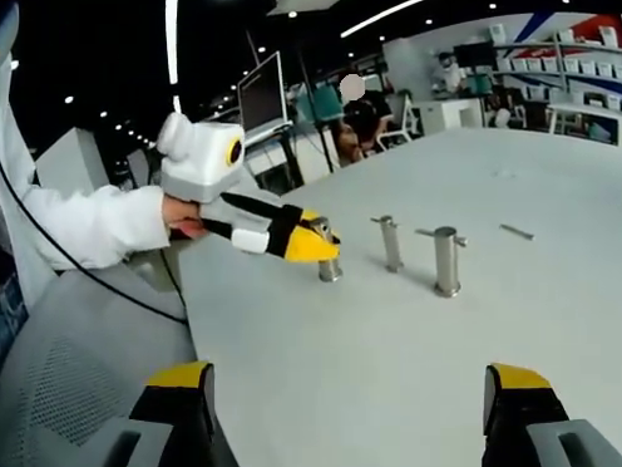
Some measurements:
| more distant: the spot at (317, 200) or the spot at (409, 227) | the spot at (317, 200) |
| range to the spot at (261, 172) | 236.8 centimetres |
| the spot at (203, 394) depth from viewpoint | 7.9 centimetres |
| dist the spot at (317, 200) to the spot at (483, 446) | 53.4 centimetres |
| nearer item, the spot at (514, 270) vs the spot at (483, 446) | the spot at (483, 446) |
